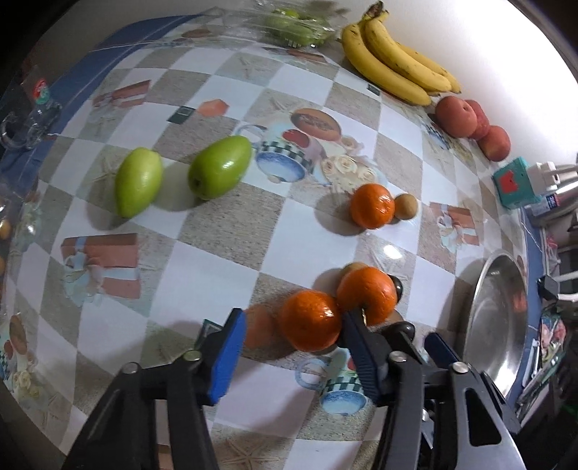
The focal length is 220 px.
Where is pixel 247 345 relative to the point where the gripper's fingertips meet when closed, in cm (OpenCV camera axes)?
(-3.1, 2.8, 1.2)

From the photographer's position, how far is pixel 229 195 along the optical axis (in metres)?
0.161

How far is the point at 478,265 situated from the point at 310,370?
246mm

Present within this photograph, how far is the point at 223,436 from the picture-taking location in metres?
0.122

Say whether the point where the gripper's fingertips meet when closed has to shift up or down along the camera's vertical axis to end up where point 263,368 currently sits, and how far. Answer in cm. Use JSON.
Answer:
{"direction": "down", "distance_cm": 4.5}

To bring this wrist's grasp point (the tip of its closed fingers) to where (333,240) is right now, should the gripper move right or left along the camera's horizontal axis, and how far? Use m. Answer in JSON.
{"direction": "right", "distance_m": 0.032}

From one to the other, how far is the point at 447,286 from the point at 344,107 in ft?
0.739

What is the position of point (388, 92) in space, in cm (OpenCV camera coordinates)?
(13.7, -23.2, 23.4)

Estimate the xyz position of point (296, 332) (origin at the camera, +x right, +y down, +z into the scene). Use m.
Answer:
(0.002, 0.045, 0.124)

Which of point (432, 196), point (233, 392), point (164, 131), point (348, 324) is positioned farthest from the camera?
point (432, 196)

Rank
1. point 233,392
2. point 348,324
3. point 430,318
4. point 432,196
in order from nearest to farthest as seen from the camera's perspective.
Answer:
point 348,324, point 233,392, point 430,318, point 432,196

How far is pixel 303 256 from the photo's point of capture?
0.164 meters

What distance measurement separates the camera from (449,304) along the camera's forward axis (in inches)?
7.47

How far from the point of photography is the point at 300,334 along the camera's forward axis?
0.123 metres

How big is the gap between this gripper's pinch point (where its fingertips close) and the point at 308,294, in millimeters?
15

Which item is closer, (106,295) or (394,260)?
(106,295)

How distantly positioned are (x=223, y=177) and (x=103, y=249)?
4.56 inches

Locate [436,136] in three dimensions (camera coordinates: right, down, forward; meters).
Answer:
(0.209, -0.171, 0.238)

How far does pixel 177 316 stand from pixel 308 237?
11.3 cm

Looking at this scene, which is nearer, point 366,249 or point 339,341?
point 339,341

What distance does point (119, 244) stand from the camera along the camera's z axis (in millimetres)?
134

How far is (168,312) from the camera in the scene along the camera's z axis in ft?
0.441

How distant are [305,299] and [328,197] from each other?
92 millimetres

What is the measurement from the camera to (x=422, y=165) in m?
0.215

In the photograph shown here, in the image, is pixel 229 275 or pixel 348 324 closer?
pixel 348 324

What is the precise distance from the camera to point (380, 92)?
228mm

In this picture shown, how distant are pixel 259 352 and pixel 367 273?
3.53 inches
